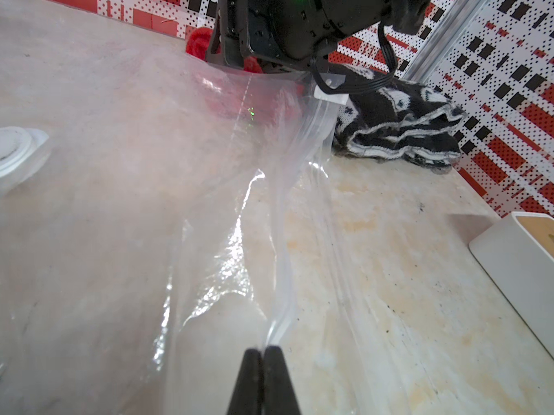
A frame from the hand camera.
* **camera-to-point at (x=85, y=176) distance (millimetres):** 190
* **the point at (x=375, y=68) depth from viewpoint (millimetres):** 639
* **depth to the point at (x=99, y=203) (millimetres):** 181
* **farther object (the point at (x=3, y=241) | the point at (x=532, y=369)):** point at (x=532, y=369)
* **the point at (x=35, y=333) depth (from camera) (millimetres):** 125
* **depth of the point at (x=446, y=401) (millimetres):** 209
